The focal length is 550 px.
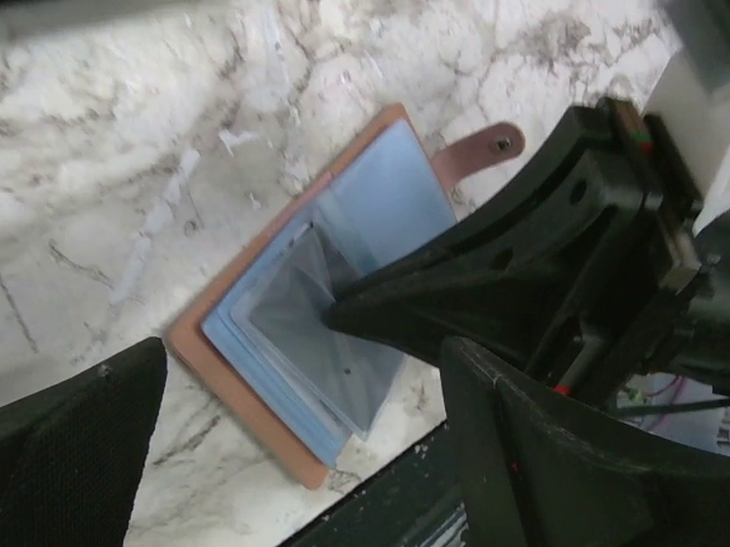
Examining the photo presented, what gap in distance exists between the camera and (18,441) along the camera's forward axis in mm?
75

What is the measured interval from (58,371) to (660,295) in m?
0.183

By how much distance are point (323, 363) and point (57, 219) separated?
0.392 feet

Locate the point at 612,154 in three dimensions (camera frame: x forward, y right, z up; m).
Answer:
(0.167, 0.073, 0.035)

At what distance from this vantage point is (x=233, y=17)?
0.679 ft

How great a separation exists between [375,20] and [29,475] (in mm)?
243

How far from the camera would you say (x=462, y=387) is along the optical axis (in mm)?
126

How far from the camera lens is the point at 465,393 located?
123 millimetres

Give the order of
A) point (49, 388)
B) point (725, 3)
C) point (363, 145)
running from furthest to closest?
point (363, 145) > point (725, 3) > point (49, 388)

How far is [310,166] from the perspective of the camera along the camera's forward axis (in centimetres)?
23.9

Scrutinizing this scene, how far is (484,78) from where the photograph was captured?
0.326 meters

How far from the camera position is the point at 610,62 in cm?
44.2

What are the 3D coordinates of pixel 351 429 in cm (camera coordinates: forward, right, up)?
(25.5, -0.7, -7.3)

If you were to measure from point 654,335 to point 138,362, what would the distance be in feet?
0.477

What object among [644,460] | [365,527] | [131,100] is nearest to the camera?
[644,460]

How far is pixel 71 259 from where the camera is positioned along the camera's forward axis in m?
0.171

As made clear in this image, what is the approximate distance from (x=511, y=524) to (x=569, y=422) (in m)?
0.023

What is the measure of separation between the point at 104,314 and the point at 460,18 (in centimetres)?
24.4

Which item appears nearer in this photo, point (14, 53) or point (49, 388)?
point (49, 388)

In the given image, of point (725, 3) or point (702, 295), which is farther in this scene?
point (702, 295)

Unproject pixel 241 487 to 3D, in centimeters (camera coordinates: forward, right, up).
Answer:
(22.4, -5.2, -8.9)

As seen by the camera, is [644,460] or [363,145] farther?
[363,145]

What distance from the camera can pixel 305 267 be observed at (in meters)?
0.230
